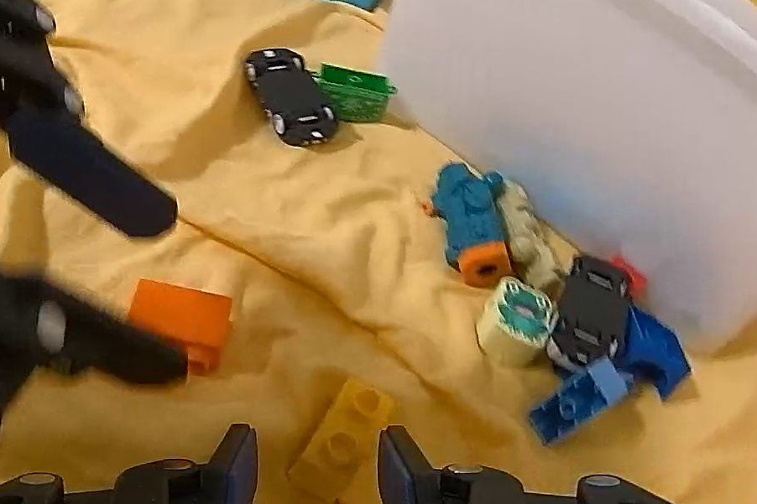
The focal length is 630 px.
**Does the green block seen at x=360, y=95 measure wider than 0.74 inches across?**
yes

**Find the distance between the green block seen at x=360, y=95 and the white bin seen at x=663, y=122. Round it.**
6 inches

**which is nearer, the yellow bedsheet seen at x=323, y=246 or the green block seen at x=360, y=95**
the yellow bedsheet

